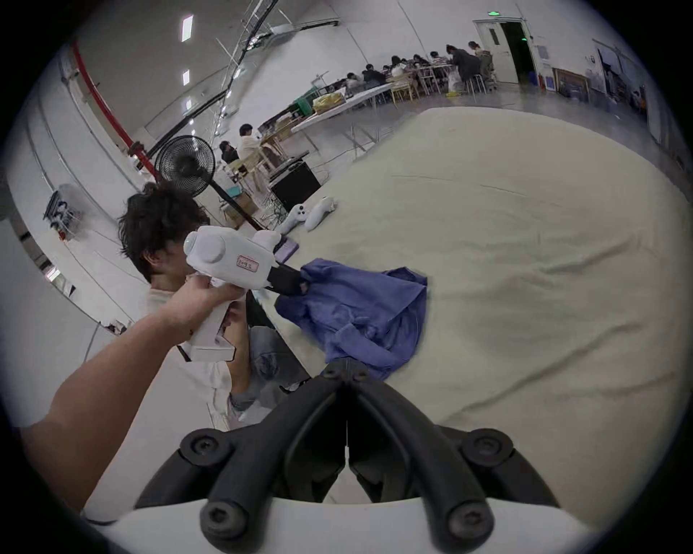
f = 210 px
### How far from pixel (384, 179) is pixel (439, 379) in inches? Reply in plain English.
The direct distance between pixel (439, 379) and pixel (384, 179) works out to 23.6 in.

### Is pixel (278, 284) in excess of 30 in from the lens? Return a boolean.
False

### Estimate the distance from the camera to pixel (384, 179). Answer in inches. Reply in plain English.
The estimated depth of pixel (384, 179) from the camera is 24.5 in.

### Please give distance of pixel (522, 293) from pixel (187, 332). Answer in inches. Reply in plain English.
Going straight from pixel (522, 293) to pixel (187, 332) covers 19.4 in.

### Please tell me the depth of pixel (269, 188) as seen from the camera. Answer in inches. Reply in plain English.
Pixel (269, 188) has a depth from the camera of 59.5 in.

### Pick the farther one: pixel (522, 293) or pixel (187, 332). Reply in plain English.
Of pixel (522, 293) and pixel (187, 332), the one farther from the camera is pixel (522, 293).

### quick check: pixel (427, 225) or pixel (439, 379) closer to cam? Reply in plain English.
When pixel (427, 225) and pixel (439, 379) are compared by distance to the camera, the closer is pixel (439, 379).

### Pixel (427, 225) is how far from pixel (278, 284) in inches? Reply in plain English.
The distance from pixel (278, 284) to pixel (427, 225) is 13.0 in.

